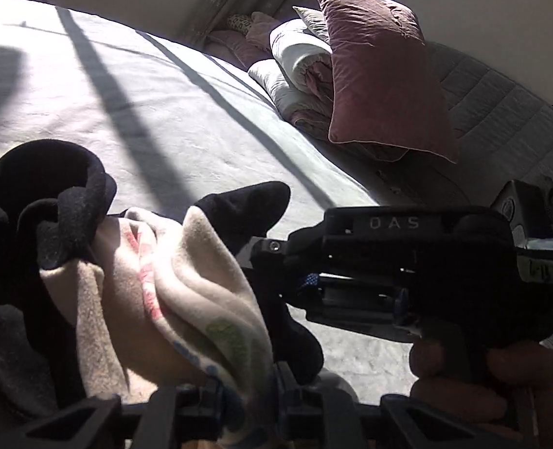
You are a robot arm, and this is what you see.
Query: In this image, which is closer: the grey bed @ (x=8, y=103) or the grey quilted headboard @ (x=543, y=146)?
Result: The grey bed
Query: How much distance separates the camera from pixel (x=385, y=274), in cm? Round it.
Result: 16 centimetres
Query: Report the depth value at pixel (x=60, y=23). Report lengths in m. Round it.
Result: 0.80 metres
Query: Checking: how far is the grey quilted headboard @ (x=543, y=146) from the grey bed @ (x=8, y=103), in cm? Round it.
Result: 139 centimetres
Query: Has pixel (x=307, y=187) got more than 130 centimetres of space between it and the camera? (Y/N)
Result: N
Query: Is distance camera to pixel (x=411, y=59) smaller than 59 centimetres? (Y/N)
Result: N
